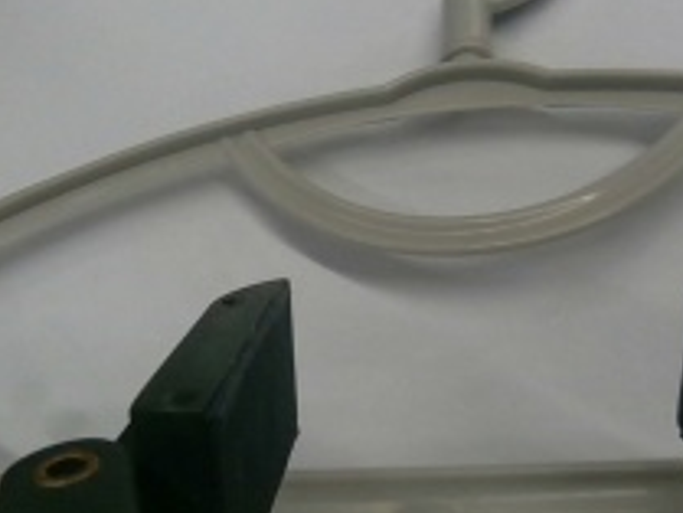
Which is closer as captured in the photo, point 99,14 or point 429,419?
point 429,419

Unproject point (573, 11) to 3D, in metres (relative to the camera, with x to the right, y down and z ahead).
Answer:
(0.062, -0.065, 0.186)

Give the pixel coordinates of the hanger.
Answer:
(468, 220)

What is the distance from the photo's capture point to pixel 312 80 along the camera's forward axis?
0.20 metres

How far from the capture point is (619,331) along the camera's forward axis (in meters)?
0.15

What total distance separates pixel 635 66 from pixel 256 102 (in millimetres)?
101

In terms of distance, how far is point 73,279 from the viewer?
0.644 ft

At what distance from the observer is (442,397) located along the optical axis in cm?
15.9

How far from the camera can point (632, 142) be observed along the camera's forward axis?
168 millimetres

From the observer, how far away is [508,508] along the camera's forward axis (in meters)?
0.12

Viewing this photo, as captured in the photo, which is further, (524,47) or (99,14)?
(99,14)

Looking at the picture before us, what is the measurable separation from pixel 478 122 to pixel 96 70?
0.12 metres

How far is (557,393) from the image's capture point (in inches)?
6.02

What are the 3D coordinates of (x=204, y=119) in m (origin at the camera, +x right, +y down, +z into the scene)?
(-0.037, -0.038, 0.204)

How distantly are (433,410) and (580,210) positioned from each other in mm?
56

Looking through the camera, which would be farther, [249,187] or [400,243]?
[249,187]

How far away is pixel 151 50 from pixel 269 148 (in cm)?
6.2

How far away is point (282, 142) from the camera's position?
0.18 meters
